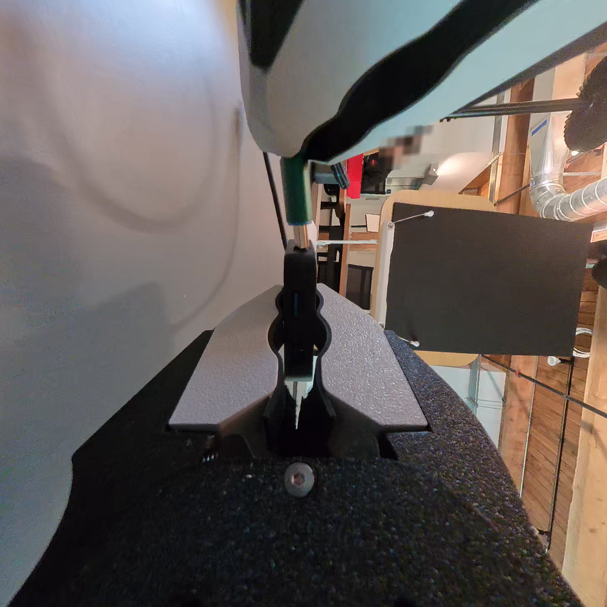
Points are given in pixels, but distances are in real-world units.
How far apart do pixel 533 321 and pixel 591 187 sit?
261.0cm

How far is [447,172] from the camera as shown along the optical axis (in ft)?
15.972

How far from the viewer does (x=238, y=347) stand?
86 mm

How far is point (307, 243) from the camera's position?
10.8cm

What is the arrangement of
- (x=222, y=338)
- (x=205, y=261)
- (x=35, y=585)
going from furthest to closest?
(x=205, y=261)
(x=222, y=338)
(x=35, y=585)

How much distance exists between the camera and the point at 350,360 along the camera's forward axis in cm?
8.2

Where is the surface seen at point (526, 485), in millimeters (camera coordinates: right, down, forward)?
(3182, 2592, 3628)

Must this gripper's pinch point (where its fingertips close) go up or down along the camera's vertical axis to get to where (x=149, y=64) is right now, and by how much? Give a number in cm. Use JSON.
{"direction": "up", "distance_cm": 10.0}

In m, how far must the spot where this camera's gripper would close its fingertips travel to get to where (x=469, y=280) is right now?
0.496

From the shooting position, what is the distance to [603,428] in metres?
2.453

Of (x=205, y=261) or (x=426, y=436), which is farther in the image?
(x=205, y=261)

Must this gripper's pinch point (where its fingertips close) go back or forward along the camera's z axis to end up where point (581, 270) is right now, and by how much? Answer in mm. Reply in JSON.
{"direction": "forward", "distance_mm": 398}

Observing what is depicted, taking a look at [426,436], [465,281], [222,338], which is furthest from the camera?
[465,281]

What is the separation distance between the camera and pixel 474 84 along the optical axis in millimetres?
66

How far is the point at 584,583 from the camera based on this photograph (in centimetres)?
252.1

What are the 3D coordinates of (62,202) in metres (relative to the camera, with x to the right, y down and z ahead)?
(-0.081, -0.034, 0.086)

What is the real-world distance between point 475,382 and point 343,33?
512.4 centimetres

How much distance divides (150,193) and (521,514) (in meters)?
0.165

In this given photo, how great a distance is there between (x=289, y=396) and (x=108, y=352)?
3.12 inches

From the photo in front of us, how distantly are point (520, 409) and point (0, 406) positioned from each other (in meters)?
5.105

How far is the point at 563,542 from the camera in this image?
296.4 centimetres

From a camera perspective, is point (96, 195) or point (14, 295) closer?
point (14, 295)

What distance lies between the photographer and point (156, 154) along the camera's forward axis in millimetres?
124

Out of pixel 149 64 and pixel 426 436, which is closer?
pixel 426 436

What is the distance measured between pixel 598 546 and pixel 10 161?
4516mm

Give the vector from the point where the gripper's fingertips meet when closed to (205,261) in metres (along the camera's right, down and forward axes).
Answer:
(-0.065, -0.020, 0.028)

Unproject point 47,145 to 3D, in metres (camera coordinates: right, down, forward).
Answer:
(-0.081, -0.050, 0.081)
